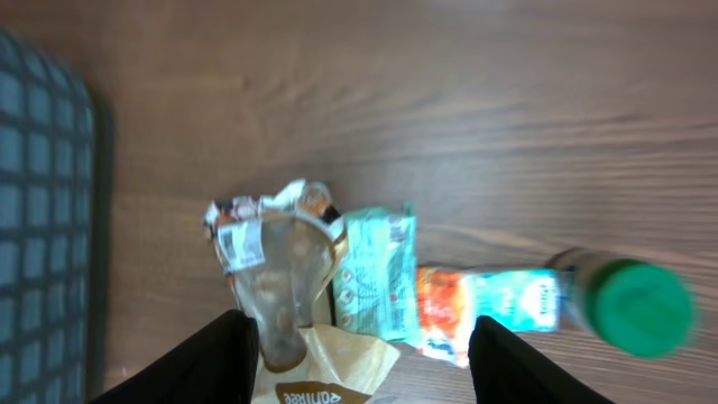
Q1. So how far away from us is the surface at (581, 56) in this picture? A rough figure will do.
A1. Along the camera's viewing axis, the surface at (581, 56) is 33 centimeters out.

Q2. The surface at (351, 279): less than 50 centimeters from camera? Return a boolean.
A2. true

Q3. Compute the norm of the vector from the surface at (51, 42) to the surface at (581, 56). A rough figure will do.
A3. The surface at (51, 42) and the surface at (581, 56) sit about 51 centimeters from each other.

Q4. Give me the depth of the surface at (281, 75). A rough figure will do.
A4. The surface at (281, 75) has a depth from the camera of 34 centimeters.

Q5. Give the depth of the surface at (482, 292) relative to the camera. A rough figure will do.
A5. Relative to the camera, the surface at (482, 292) sits at a depth of 31 centimeters.

